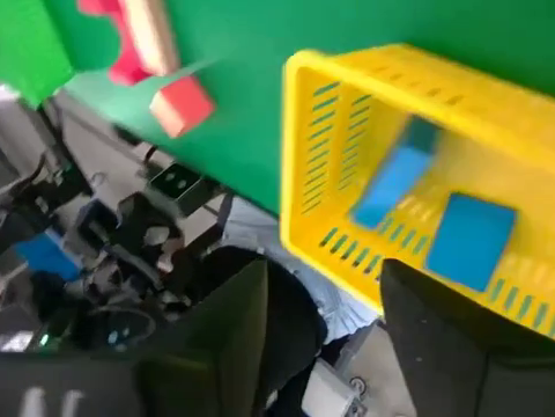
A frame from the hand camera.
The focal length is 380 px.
What's the distance to point x=261, y=319 from the camera position (meters)? Tell me briefly.
Answer:
Somewhere near 0.090 m.
What's the distance to point x=470, y=314 from the camera position (meters)? Tell me briefly.
Answer:
Somewhere near 0.069 m.
What's the distance to point x=435, y=266 from the camera position (meters)? Tell me briefly.
Answer:
Somewhere near 0.180 m.
